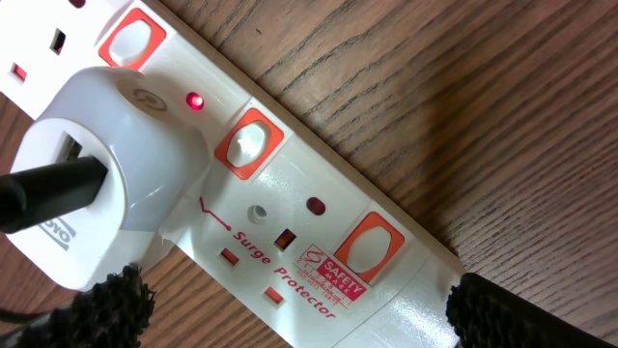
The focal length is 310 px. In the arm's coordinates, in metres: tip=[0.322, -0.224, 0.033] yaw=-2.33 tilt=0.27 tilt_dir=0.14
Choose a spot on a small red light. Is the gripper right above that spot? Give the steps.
Small red light: at (196, 101)
Spot straight below the gripper: (315, 261)
Offset right in the image ≈ -0.043 m
Offset up in the image ≈ 0.054 m
Image right, in the arm's axes = (cos(yaw), sin(yaw)) = (cos(-2.33), sin(-2.33)) = (-0.688, -0.725)
Image up, in the arm's axes = (-sin(yaw), cos(yaw)) = (0.725, -0.688)
Move = offset right · image right + offset up · image up = -0.043 · (-0.688, -0.725) + 0.054 · (0.725, -0.688) = (0.069, -0.006) m
Target = tip + move = (0.322, -0.224) + (0.069, -0.006) = (0.391, -0.230) m
Distance to move = √(0.069² + (-0.006)²) = 0.069 m
Lined up (within 0.02 m)? 0.069 ≥ 0.02, so no
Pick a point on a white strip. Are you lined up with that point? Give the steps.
White strip: at (289, 227)
Spot straight below the gripper: (315, 261)
Offset right in the image ≈ -0.010 m
Offset up in the image ≈ 0.012 m
Image right, in the arm's axes = (cos(yaw), sin(yaw)) = (cos(-2.33), sin(-2.33)) = (-0.688, -0.725)
Image up, in the arm's axes = (-sin(yaw), cos(yaw)) = (0.725, -0.688)
Move = offset right · image right + offset up · image up = -0.010 · (-0.688, -0.725) + 0.012 · (0.725, -0.688) = (0.016, -0.001) m
Target = tip + move = (0.322, -0.224) + (0.016, -0.001) = (0.338, -0.225) m
Distance to move = √(0.016² + (-0.001)²) = 0.016 m
Lined up (within 0.02 m)? 0.016 < 0.02, so yes
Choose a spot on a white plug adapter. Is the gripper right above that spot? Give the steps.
White plug adapter: at (106, 194)
Spot straight below the gripper: (315, 261)
Offset right in the image ≈ -0.049 m
Offset up in the image ≈ 0.032 m
Image right, in the arm's axes = (cos(yaw), sin(yaw)) = (cos(-2.33), sin(-2.33)) = (-0.688, -0.725)
Image up, in the arm's axes = (-sin(yaw), cos(yaw)) = (0.725, -0.688)
Move = offset right · image right + offset up · image up = -0.049 · (-0.688, -0.725) + 0.032 · (0.725, -0.688) = (0.057, 0.014) m
Target = tip + move = (0.322, -0.224) + (0.057, 0.014) = (0.379, -0.210) m
Distance to move = √(0.057² + 0.014²) = 0.059 m
Lined up (within 0.02 m)? 0.059 ≥ 0.02, so no
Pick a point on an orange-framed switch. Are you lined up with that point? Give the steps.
Orange-framed switch: at (249, 143)
Spot straight below the gripper: (315, 261)
Offset right in the image ≈ -0.024 m
Offset up in the image ≈ 0.040 m
Image right, in the arm's axes = (cos(yaw), sin(yaw)) = (cos(-2.33), sin(-2.33)) = (-0.688, -0.725)
Image up, in the arm's axes = (-sin(yaw), cos(yaw)) = (0.725, -0.688)
Move = offset right · image right + offset up · image up = -0.024 · (-0.688, -0.725) + 0.040 · (0.725, -0.688) = (0.046, -0.010) m
Target = tip + move = (0.322, -0.224) + (0.046, -0.010) = (0.368, -0.234) m
Distance to move = √(0.046² + (-0.010)²) = 0.047 m
Lined up (within 0.02 m)? 0.047 ≥ 0.02, so no
